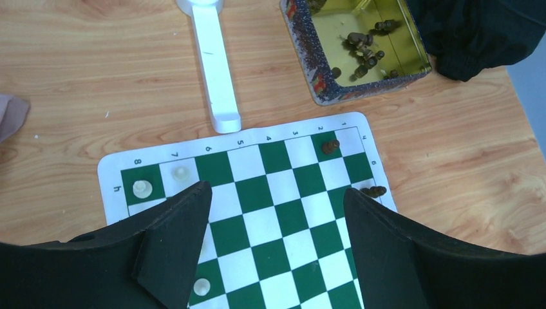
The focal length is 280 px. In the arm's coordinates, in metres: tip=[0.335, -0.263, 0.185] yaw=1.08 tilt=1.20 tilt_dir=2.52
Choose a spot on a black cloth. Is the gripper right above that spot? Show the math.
Black cloth: pixel (482, 35)
Spot straight below the gripper: (230, 218)
Offset right in the image ≈ 0.337 m
Offset up in the image ≈ 0.267 m
Image right, in the arm's axes = (cos(yaw), sin(yaw)) = (cos(1.08), sin(1.08)) = (0.471, 0.882)
Image up, in the arm's axes = (-sin(yaw), cos(yaw)) = (-0.882, 0.471)
Move = offset right × image right + offset up × image up = 0.337 × (0.471, 0.882) + 0.267 × (-0.882, 0.471) = (-0.077, 0.423) m
Goal = tip + move = (0.335, -0.263) + (-0.077, 0.423) = (0.258, 0.160) m
Distance to move = √((-0.077)² + 0.423²) = 0.430 m
Lined up (within 0.02 m)? 0.430 ≥ 0.02, so no
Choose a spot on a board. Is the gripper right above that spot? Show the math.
Board: pixel (275, 264)
Spot straight below the gripper: (230, 218)
Offset right in the image ≈ 0.054 m
Offset up in the image ≈ -0.048 m
Image right, in the arm's axes = (cos(yaw), sin(yaw)) = (cos(1.08), sin(1.08)) = (0.471, 0.882)
Image up, in the arm's axes = (-sin(yaw), cos(yaw)) = (-0.882, 0.471)
Move = offset right × image right + offset up × image up = 0.054 × (0.471, 0.882) + (-0.048) × (-0.882, 0.471) = (0.068, 0.025) m
Goal = tip + move = (0.335, -0.263) + (0.068, 0.025) = (0.403, -0.238) m
Distance to move = √(0.068² + 0.025²) = 0.072 m
Lined up (within 0.02 m)? 0.072 ≥ 0.02, so no
